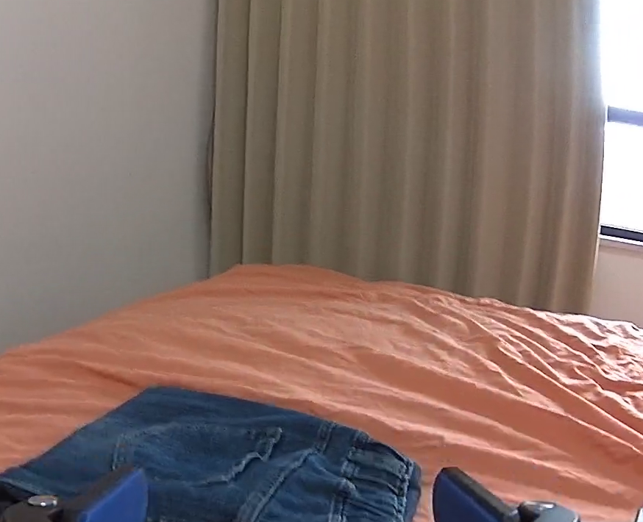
Of the two, the spot at (354, 267) and the spot at (340, 309), the farther is the spot at (354, 267).
The distance separating the spot at (340, 309) and the spot at (499, 417) is roughly 0.5 metres.
The spot at (392, 300) lies at roughly 1.2 metres from the camera.
The nearer to the camera, of the spot at (377, 233) and the spot at (499, 417), is the spot at (499, 417).
In this image, the depth of the spot at (557, 85) is roughly 1.6 metres.
